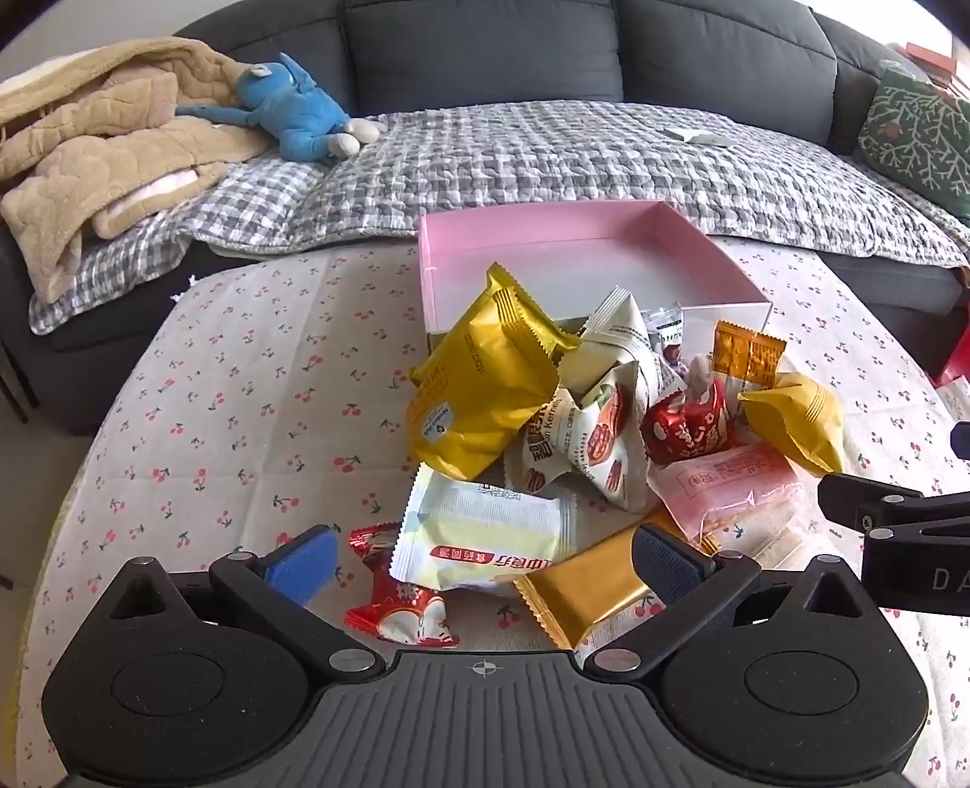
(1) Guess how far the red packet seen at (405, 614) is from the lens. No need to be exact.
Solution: 180 millimetres
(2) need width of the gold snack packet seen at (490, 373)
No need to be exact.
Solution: 56 millimetres
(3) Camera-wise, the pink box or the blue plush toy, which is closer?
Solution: The pink box
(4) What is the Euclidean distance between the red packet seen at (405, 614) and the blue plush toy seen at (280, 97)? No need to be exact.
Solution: 830 millimetres
